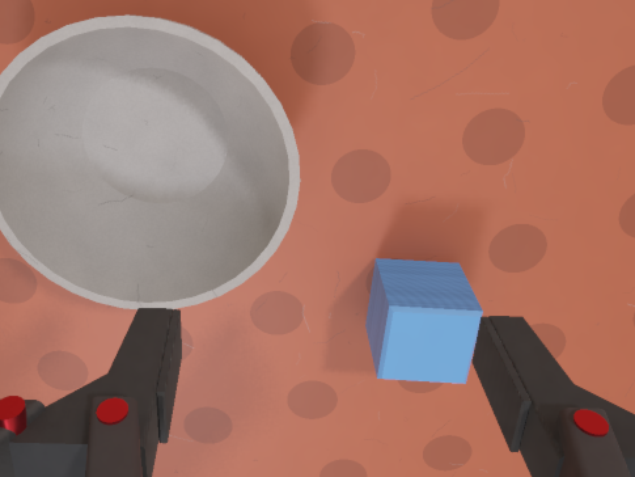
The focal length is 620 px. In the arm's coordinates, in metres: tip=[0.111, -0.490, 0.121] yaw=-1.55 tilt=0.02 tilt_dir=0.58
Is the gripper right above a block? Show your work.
Block: at (422, 321)
Where the gripper would land: (302, 140)
Gap right in the image ≈ 0.039 m
Gap up in the image ≈ -0.049 m
Image right, in the arm's axes = (cos(yaw), sin(yaw)) = (cos(-1.55), sin(-1.55)) = (0.021, -1.000)
Image up, in the arm's axes = (-sin(yaw), cos(yaw)) = (1.000, 0.021)
Move = gap right × image right + gap up × image up = 0.039 × (0.021, -1.000) + (-0.049) × (1.000, 0.021) = (-0.048, -0.040) m
Goal = tip + move = (0.111, -0.490) + (-0.048, -0.040) = (0.063, -0.530) m
Distance to move = √((-0.048)² + (-0.040)²) = 0.062 m
Lined up (within 0.02 m)? 0.062 ≥ 0.02, so no
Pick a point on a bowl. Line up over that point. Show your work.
Bowl: at (138, 163)
Where the gripper would land: (302, 140)
Gap right in the image ≈ -0.055 m
Gap up in the image ≈ -0.008 m
Image right, in the arm's axes = (cos(yaw), sin(yaw)) = (cos(-1.55), sin(-1.55)) = (0.021, -1.000)
Image up, in the arm's axes = (-sin(yaw), cos(yaw)) = (1.000, 0.021)
Move = gap right × image right + gap up × image up = -0.055 × (0.021, -1.000) + (-0.008) × (1.000, 0.021) = (-0.009, 0.055) m
Goal = tip + move = (0.111, -0.490) + (-0.009, 0.055) = (0.102, -0.435) m
Distance to move = √((-0.009)² + 0.055²) = 0.056 m
Lined up before the move (within 0.02 m)? 0.056 ≥ 0.02, so no
